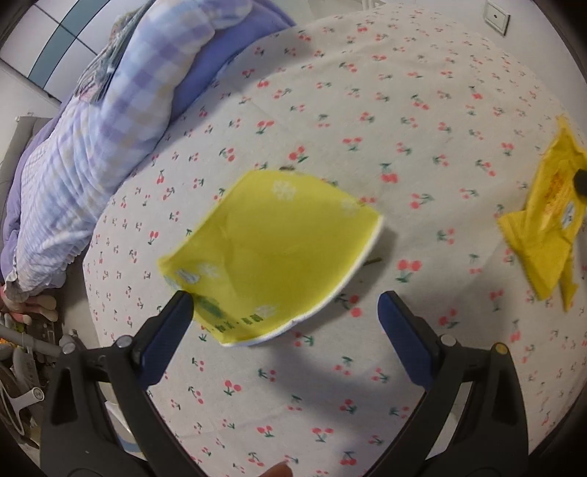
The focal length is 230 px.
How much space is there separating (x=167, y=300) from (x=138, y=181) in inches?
6.15

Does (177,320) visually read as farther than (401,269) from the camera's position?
No

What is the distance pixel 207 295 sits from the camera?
0.105 m

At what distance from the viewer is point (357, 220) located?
0.353 ft

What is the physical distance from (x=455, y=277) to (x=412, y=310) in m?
0.036

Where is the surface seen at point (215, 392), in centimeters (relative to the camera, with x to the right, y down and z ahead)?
(-5.6, 13.0, 14.3)

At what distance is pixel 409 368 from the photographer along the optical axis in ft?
0.227

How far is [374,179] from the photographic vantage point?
144 millimetres

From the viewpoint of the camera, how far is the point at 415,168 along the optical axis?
0.451 ft

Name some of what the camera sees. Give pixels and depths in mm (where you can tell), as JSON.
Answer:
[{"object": "yellow wrapper", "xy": [543, 224]}, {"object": "cherry-print sheet", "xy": [385, 110], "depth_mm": 156}, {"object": "yellow-green packet", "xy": [272, 253], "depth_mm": 99}]

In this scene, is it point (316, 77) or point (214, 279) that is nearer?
point (214, 279)

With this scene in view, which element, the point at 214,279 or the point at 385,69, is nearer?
the point at 214,279

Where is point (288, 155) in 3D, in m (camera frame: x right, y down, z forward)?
(0.003, -0.059, 0.169)

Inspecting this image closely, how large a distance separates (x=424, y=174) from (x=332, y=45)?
0.610 feet

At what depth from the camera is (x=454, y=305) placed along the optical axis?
0.107m

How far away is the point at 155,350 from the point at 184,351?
0.382ft

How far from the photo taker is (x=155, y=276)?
189 mm

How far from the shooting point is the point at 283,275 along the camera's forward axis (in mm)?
103
